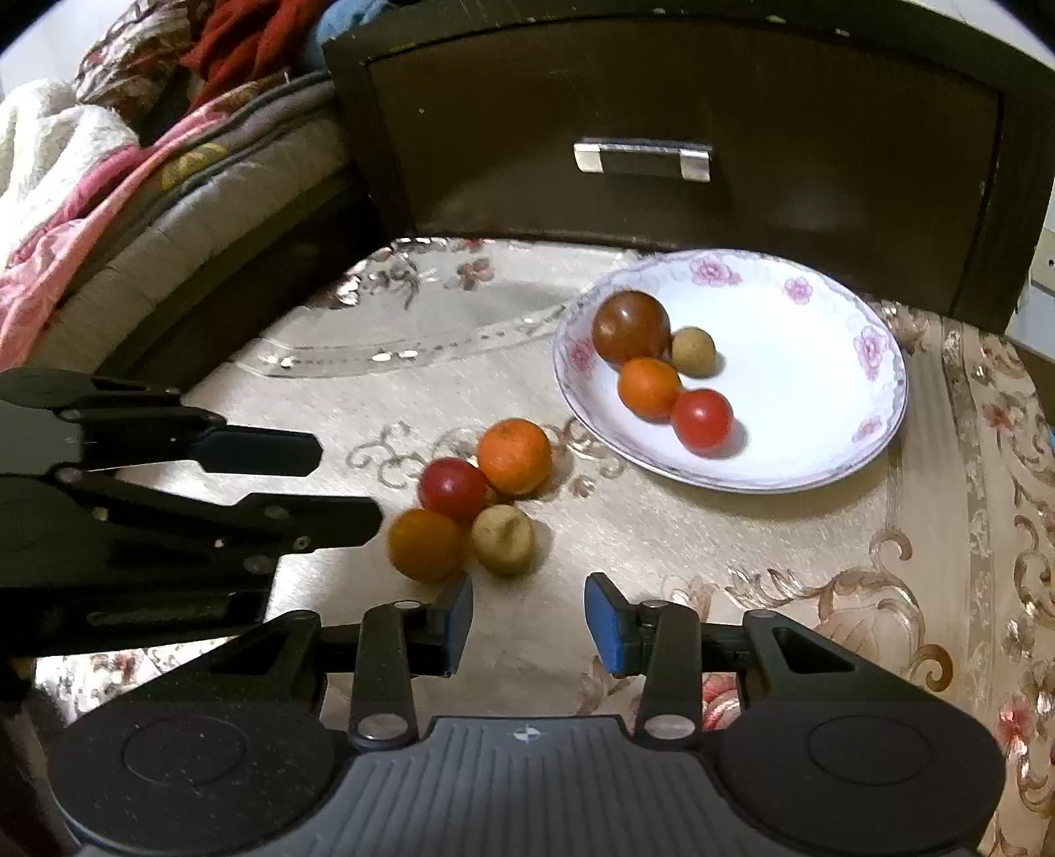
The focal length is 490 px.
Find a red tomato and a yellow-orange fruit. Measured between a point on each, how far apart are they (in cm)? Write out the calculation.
Red tomato: pixel (452, 490), depth ≈ 21.0 cm
Yellow-orange fruit: pixel (424, 544), depth ≈ 19.2 cm
Gap in the image plane ≈ 2.3 cm
Depth gap = 21.0 − 19.2 = 1.8 cm
Straight-line distance = √(gap in the image plane² + depth gap²) = √(2.3² + 1.8²) = 2.9 cm
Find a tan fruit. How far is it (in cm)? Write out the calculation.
Pixel: (503, 539)
Edge pixels: (504, 505), (504, 578)
Span in the image = 578 − 505 = 73 px
Actual span ≈ 3.1 cm
Depth = focal length × actual span ÷ span in the image = 490 × 3.1 ÷ 73 = 20.8 cm
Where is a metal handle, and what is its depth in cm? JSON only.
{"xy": [641, 159], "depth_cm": 25.9}
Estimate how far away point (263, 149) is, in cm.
30.9
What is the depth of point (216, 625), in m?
0.095
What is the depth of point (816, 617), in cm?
16.3
